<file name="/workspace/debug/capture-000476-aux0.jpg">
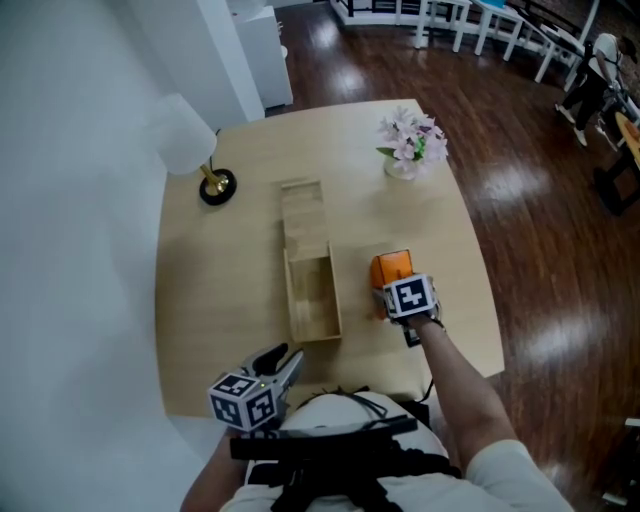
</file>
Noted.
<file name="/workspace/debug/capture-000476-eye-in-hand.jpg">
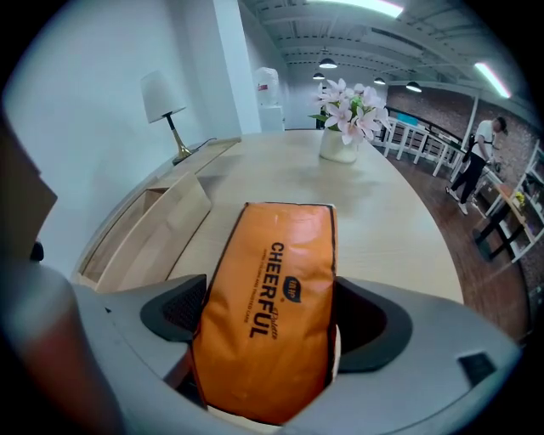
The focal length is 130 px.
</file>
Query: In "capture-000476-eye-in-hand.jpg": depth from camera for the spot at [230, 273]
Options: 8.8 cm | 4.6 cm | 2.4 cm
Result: 8.8 cm
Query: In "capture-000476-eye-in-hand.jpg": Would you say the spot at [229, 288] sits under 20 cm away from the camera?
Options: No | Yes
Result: Yes
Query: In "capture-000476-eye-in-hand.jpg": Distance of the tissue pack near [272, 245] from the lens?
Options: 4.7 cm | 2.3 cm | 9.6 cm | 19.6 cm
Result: 9.6 cm
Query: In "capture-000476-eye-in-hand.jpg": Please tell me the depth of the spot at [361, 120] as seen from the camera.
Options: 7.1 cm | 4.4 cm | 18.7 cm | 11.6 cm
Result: 18.7 cm
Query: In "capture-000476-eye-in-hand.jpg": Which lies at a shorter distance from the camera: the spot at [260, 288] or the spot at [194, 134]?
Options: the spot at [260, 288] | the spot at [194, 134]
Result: the spot at [260, 288]
